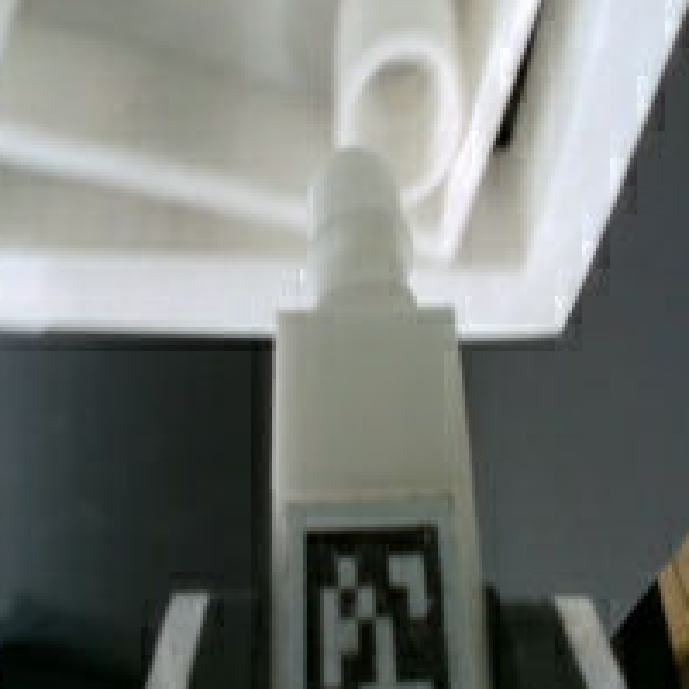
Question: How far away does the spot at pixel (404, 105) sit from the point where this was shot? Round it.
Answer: The camera is 6 inches from the spot at pixel (404, 105).

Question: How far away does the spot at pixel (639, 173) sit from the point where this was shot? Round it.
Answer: The camera is 8 inches from the spot at pixel (639, 173).

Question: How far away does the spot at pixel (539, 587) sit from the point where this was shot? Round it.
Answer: The camera is 14 inches from the spot at pixel (539, 587).

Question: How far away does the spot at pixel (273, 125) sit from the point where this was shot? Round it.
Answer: The camera is 6 inches from the spot at pixel (273, 125).

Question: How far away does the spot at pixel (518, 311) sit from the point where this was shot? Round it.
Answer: The camera is 7 inches from the spot at pixel (518, 311).

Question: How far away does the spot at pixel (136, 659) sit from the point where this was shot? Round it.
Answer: The camera is 16 inches from the spot at pixel (136, 659).

